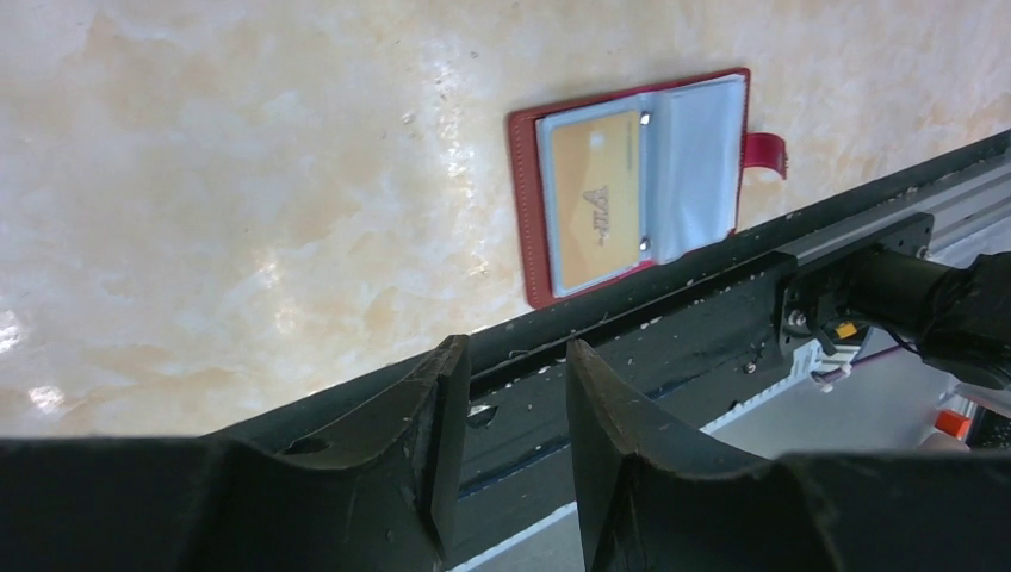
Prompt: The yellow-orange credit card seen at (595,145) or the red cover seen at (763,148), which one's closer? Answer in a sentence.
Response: For the red cover seen at (763,148) versus the yellow-orange credit card seen at (595,145), closer to the camera is the yellow-orange credit card.

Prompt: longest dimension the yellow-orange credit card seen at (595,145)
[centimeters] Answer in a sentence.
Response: The longest visible dimension of the yellow-orange credit card seen at (595,145) is 8.5 cm.

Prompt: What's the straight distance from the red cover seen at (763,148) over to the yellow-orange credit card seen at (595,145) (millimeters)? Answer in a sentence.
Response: The straight-line distance between the red cover seen at (763,148) and the yellow-orange credit card seen at (595,145) is 123 mm.

